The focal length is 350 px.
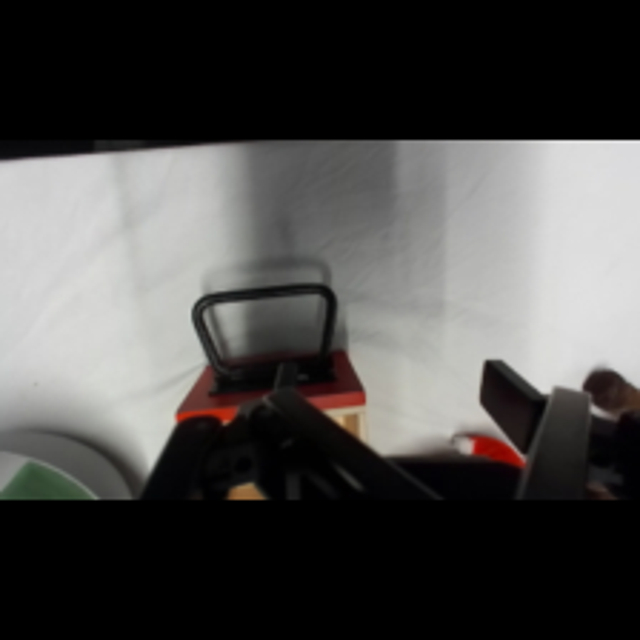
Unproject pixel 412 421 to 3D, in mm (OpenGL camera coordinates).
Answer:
(85, -90, -319)

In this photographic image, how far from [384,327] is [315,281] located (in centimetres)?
7.1

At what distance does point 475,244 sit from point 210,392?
0.239 m

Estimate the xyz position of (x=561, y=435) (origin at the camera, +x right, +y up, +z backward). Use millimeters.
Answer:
(60, -28, -86)

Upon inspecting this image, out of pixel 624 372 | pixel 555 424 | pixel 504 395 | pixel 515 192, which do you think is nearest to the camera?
pixel 555 424

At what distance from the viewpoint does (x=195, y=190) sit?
261 millimetres

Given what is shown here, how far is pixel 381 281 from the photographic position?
0.288 m

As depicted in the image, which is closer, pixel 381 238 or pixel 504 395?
pixel 504 395

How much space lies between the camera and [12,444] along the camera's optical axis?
10.26 inches

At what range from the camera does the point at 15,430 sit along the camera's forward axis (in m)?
0.289

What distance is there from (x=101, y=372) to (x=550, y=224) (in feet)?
1.291

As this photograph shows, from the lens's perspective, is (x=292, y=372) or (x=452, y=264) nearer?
(x=292, y=372)

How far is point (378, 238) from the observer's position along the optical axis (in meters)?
0.281

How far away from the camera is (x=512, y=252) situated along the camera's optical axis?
0.960 feet

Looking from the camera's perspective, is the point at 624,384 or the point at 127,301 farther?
the point at 624,384

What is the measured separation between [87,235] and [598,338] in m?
0.442

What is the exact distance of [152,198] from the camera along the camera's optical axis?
260 mm

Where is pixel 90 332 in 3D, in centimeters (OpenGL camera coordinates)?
(-18.6, -0.7, -27.7)

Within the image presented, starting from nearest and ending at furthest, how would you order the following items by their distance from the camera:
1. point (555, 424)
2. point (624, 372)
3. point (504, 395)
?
point (555, 424) < point (504, 395) < point (624, 372)

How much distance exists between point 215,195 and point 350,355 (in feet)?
0.552

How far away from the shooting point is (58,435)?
0.294 metres

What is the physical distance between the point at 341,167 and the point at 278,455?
23.3 cm

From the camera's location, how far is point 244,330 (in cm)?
28.8
